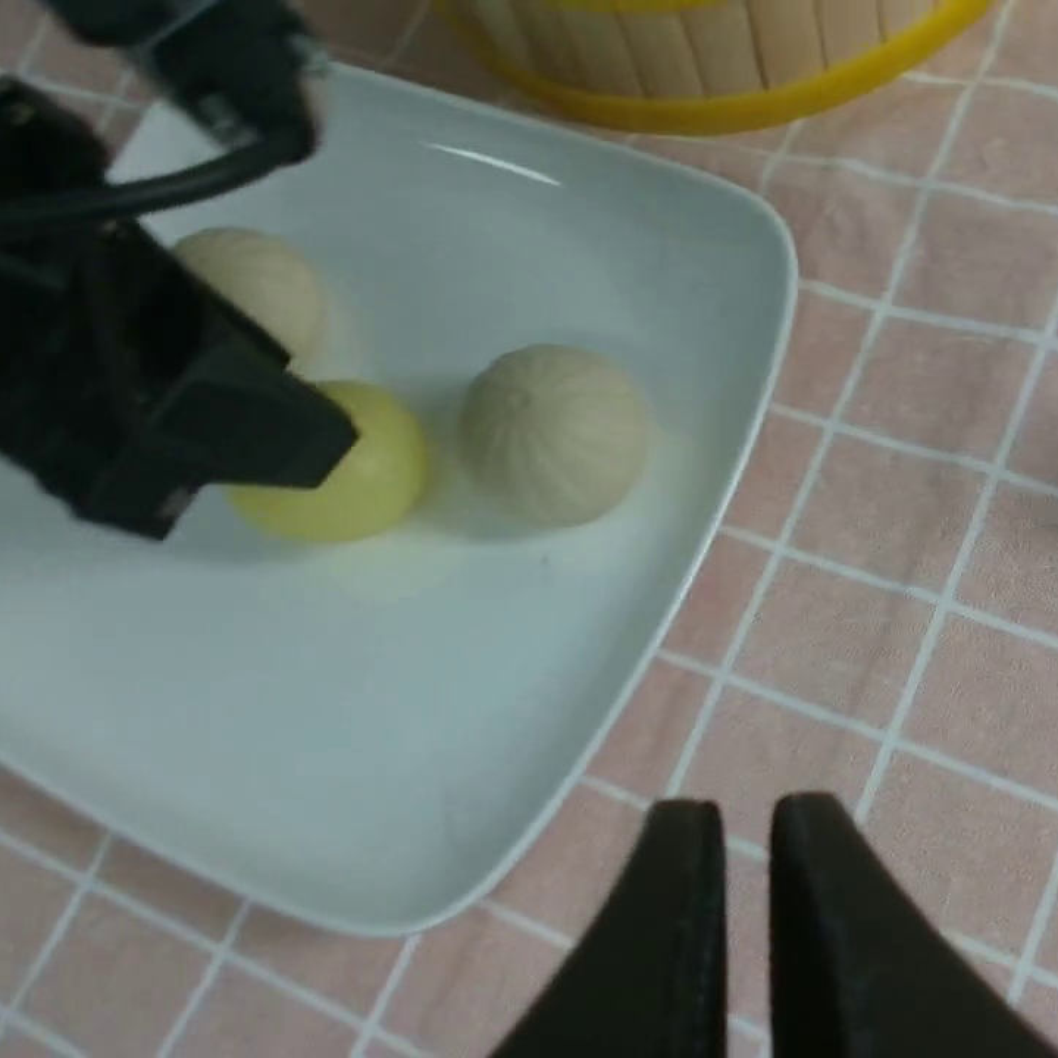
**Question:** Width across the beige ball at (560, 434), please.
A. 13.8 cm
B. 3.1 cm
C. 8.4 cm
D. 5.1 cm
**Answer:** D.

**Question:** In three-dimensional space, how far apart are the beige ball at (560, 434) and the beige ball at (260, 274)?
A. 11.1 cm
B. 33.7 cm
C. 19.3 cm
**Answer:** A.

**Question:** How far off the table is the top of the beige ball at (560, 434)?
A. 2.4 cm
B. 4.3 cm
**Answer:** B.

